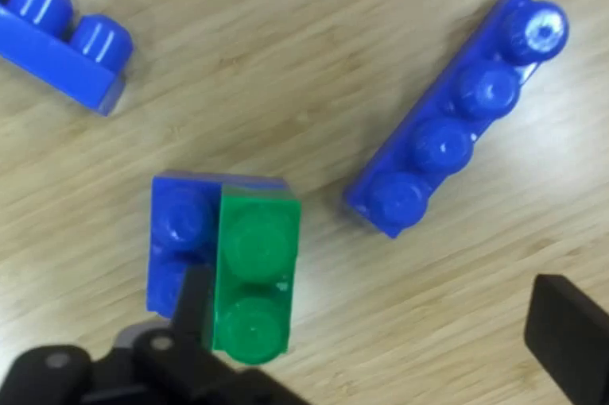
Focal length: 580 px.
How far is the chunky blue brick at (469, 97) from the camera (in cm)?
24.8
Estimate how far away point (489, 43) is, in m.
0.267
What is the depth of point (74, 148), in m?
0.293
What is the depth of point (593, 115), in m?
0.297
